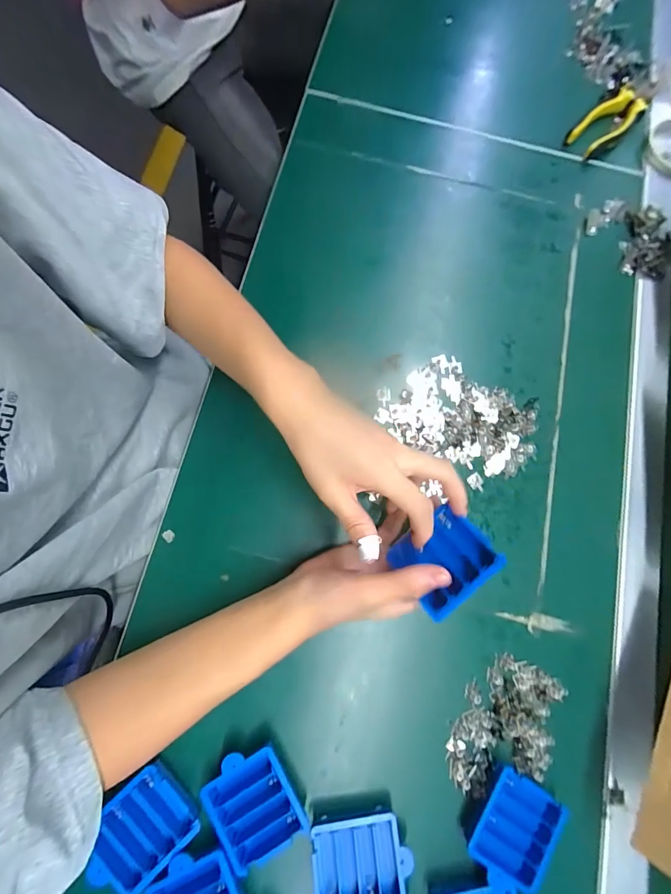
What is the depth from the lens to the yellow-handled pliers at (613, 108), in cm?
47.4
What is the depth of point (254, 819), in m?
0.295
